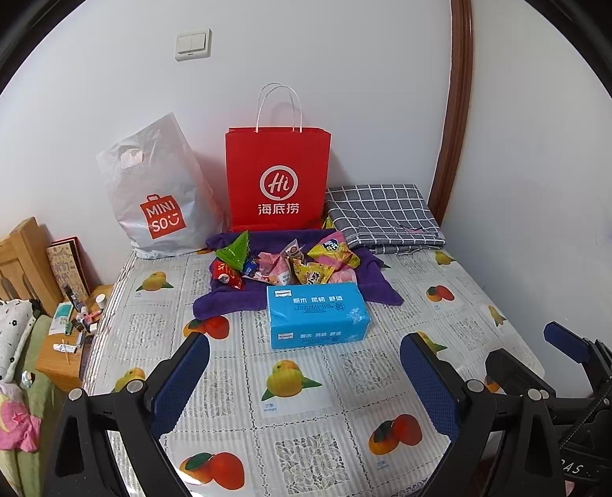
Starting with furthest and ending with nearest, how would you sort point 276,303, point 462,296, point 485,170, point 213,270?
point 485,170
point 462,296
point 213,270
point 276,303

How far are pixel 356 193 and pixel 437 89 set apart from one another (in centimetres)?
47.6

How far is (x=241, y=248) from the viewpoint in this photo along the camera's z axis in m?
0.479

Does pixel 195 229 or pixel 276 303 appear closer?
pixel 276 303

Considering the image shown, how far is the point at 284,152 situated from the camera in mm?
490

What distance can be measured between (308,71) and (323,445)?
0.762m

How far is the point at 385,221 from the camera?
0.640 metres

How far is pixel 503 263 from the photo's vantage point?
1.834ft

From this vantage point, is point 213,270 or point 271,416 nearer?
point 271,416

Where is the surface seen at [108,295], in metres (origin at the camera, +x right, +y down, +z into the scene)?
(-0.665, 0.143, 0.603)

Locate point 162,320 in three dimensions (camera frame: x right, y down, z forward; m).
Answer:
(-0.260, 0.127, 0.371)

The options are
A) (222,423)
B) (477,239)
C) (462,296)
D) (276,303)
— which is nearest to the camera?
(222,423)

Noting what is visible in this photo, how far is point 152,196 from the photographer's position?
427 millimetres

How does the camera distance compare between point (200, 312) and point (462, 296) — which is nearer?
point (200, 312)

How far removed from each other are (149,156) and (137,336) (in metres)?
0.327

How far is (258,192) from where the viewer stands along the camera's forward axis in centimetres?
53.2

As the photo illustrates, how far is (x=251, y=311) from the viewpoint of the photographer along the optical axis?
417 millimetres

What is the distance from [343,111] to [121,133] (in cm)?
60.9

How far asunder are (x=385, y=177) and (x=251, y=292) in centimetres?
56.9

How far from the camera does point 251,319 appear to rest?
0.403 metres

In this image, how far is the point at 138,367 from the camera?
0.934ft

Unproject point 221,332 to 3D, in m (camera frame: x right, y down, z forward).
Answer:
(-0.142, 0.138, 0.372)

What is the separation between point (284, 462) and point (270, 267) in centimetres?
32.1
